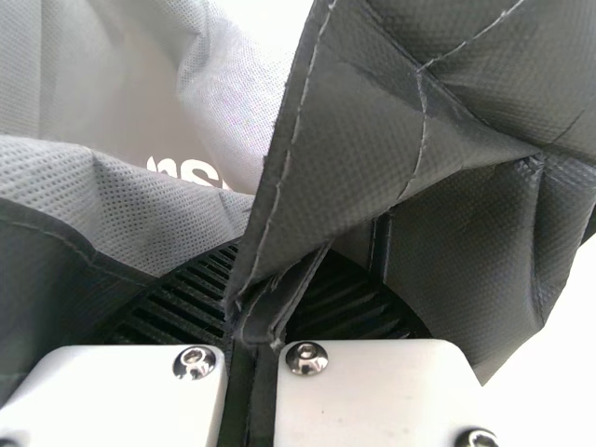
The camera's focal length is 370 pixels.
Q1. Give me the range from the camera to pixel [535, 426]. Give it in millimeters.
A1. About 315 mm.

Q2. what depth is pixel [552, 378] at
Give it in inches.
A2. About 13.1 in.

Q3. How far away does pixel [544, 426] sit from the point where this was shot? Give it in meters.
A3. About 0.314 m.

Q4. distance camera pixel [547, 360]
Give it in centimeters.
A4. About 32.5 cm.

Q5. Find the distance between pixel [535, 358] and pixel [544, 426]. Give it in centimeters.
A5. About 5.6 cm.

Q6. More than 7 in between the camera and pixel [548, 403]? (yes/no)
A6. Yes.

